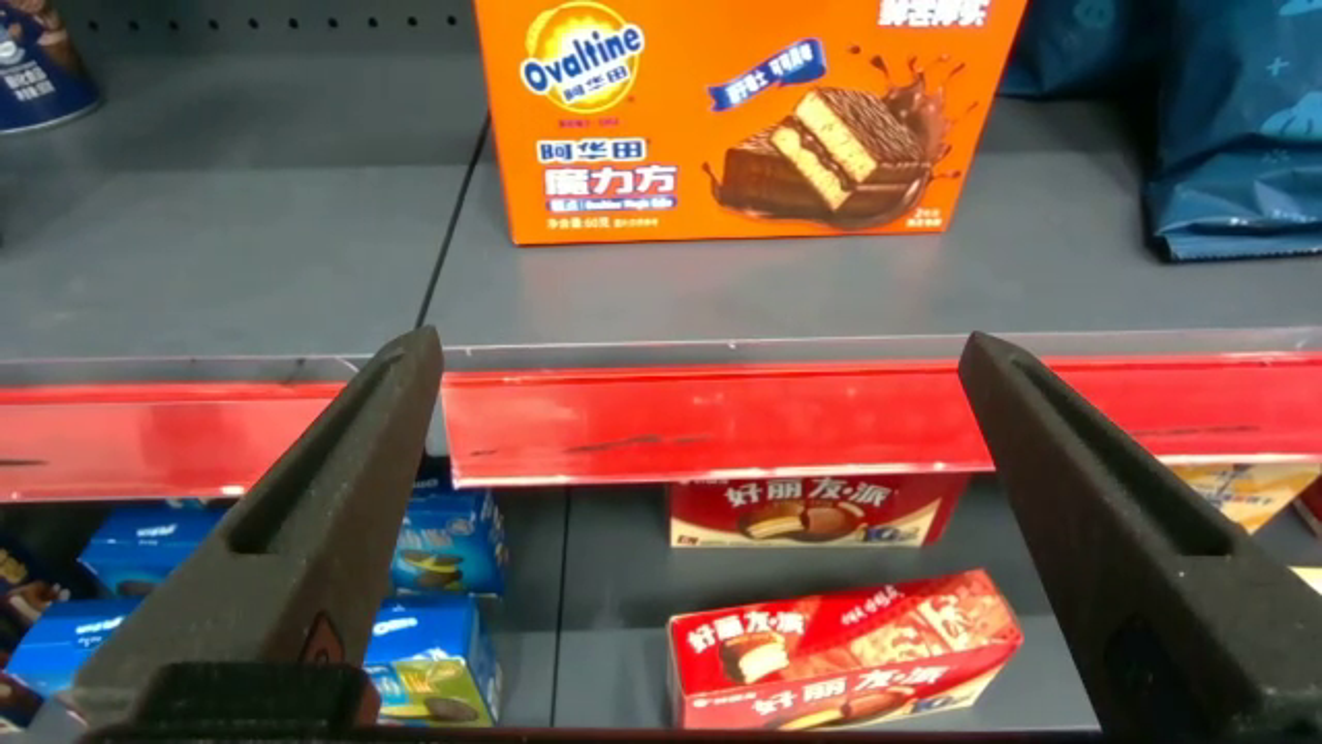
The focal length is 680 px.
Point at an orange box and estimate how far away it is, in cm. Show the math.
Pixel: (734, 114)
Opposite edges: (492, 122), (984, 122)
Span in the image = 984 - 492 = 492 px
True span: about 16.8 cm
Distance from the camera = focal length * true span / span in the image = 680 * 16.8 / 492 = 23.2 cm
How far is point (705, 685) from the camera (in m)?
0.430
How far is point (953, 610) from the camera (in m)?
0.458
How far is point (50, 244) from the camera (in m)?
0.264
